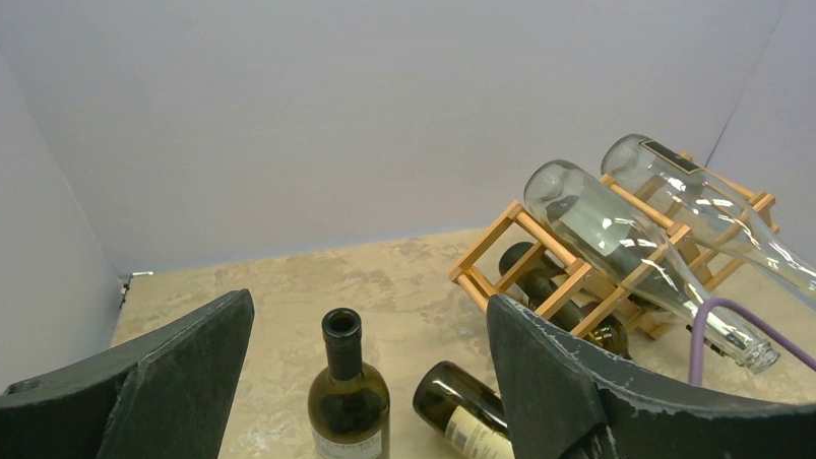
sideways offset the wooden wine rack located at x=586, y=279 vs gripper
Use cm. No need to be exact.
right by 21 cm
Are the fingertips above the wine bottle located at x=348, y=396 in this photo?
yes
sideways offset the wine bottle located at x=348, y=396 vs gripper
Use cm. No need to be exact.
left by 3 cm
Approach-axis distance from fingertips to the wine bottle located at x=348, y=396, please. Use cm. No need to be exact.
6 cm
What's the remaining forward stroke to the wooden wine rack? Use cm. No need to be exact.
18 cm
